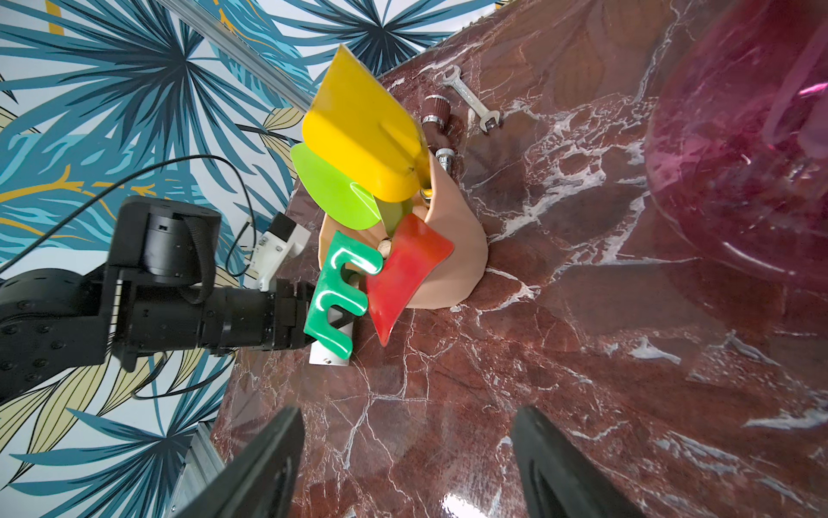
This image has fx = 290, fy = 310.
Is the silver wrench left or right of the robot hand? Right for the silver wrench.
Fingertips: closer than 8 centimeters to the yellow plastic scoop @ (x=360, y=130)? No
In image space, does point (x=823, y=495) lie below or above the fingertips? Point (x=823, y=495) appears below the fingertips in the photo.
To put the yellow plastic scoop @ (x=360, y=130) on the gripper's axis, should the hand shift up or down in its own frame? The gripper should go up.
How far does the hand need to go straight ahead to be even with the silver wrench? 31.9 centimeters more.
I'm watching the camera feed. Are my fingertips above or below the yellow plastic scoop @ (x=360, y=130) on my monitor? In the photo, the fingertips are below the yellow plastic scoop @ (x=360, y=130).
